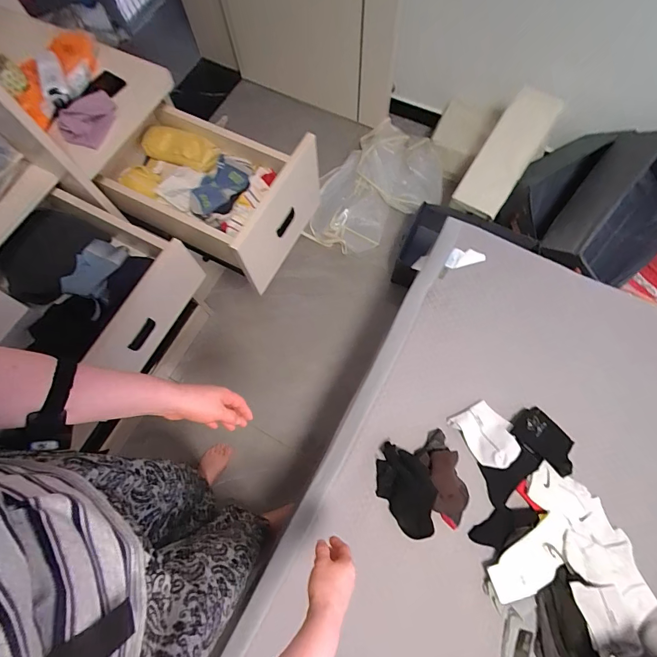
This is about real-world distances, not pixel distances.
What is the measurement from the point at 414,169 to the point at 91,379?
1.56 meters

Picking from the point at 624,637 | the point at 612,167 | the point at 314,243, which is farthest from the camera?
the point at 314,243

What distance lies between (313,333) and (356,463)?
812 millimetres

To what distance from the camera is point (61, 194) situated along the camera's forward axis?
808mm

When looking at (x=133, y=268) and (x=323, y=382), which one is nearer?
(x=133, y=268)

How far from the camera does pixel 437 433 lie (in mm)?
828

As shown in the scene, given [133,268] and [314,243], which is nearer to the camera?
[133,268]

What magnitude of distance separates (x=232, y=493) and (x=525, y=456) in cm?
98.0

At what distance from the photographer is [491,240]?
0.96m

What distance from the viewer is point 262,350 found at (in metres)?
1.55

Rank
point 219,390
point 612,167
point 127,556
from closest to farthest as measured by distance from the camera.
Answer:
point 127,556
point 219,390
point 612,167

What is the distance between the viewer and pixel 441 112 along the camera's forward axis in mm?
1588

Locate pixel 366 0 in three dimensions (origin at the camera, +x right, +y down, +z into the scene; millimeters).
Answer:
(133, -1138, 1274)

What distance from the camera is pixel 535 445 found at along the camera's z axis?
31.58 inches

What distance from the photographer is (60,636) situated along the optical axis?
29.2cm

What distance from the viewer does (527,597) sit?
0.72m

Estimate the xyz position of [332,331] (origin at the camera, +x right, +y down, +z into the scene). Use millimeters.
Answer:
(16, 14, 1583)

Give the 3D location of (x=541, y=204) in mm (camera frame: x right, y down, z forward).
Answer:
(818, -474, 1409)

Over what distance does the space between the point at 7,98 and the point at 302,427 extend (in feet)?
4.09

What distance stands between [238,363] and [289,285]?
0.39 m

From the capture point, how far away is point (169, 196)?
827 millimetres

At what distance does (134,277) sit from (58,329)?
0.738 ft
